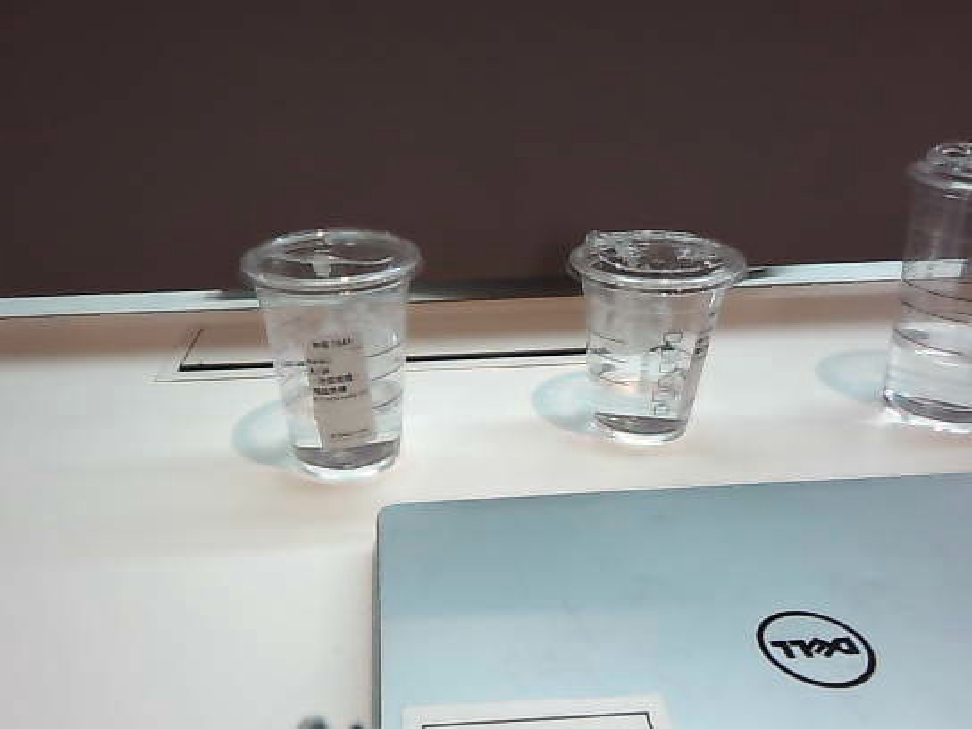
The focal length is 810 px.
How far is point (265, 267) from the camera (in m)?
0.424
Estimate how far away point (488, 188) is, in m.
0.671
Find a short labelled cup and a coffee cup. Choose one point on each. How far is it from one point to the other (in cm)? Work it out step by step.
Short labelled cup: at (333, 351), depth: about 41.7 cm
Coffee cup: at (654, 333), depth: about 44.7 cm
Difference in the image plane: about 17.5 cm
Depth difference = 44.7 - 41.7 = 3.0 cm
Straight-line distance = sqrt(difference in the image plane^2 + depth difference^2) = sqrt(17.5^2 + 3.0^2) = 17.8 cm
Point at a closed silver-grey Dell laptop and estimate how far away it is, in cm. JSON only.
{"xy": [669, 610], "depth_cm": 32.6}
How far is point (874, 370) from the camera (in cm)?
56.6
